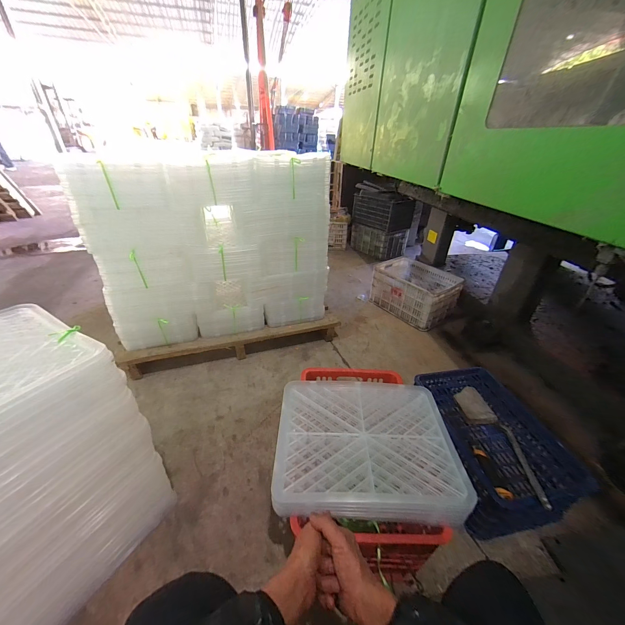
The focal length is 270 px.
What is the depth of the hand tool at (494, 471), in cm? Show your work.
Opposite edges: (476, 446), (509, 500)
Actual size across the line of sight: about 18.8 cm
Size in the image = sqrt((509 - 476)^2 + (500 - 446)^2) = 63 px
Distance = focal length * actual size / size in the image = 270 * 18.8 / 63 = 80.6 cm
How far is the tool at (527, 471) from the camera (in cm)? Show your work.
Opposite edges: (503, 424), (549, 510)
Actual size across the line of sight: about 29.6 cm
Size in the image = sqrt((549 - 503)^2 + (510 - 424)^2) = 98 px
Distance = focal length * actual size / size in the image = 270 * 29.6 / 98 = 81.6 cm
